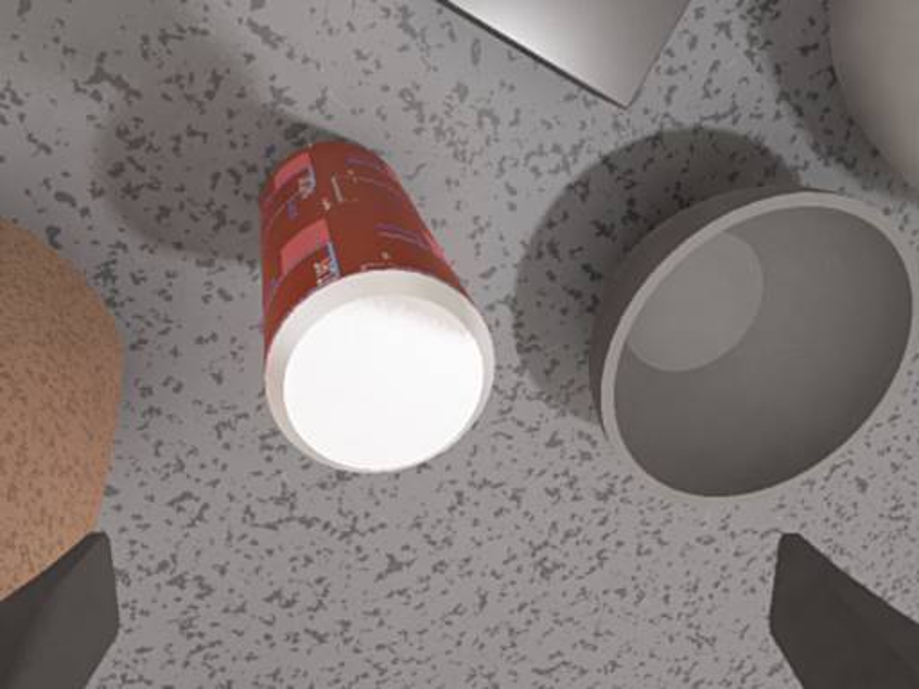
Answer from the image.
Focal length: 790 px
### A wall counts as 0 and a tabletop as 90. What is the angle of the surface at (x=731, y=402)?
35 deg

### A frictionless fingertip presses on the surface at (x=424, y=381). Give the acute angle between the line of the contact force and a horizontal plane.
90 deg

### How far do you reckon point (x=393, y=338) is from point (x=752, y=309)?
22.9 centimeters

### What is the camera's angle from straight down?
30 deg

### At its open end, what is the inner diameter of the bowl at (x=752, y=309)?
12.1 centimeters

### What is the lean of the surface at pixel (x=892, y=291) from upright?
8 deg

